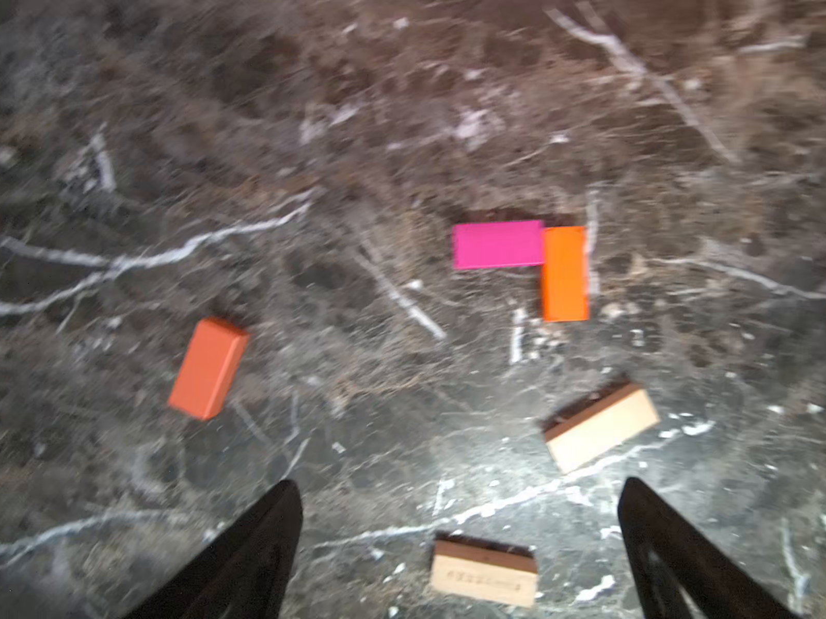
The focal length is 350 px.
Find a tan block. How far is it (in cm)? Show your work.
Location: (621, 416)
Opposite edges: (552, 454), (649, 400)
Size in the image = √((649 - 552)² + (454 - 400)²) = 111 px
Physical size ≈ 7.6 cm
Depth = focal length · physical size / size in the image = 350 · 7.6 / 111 = 24.0 cm
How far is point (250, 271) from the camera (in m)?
0.253
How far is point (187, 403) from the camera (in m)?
0.241
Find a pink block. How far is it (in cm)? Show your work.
Location: (507, 243)
Opposite edges: (454, 247), (543, 242)
Size in the image = √((543 - 454)² + (247 - 242)²) = 89 px
Physical size ≈ 6.0 cm
Depth = focal length · physical size / size in the image = 350 · 6.0 / 89 = 23.6 cm
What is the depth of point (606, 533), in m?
0.258
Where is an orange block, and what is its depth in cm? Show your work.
Location: (218, 342)
Opposite edges: (190, 415), (226, 322)
Size in the image = √((226 - 190)² + (415 - 322)²) = 100 px
Physical size ≈ 6.5 cm
Depth = focal length · physical size / size in the image = 350 · 6.5 / 100 = 22.8 cm
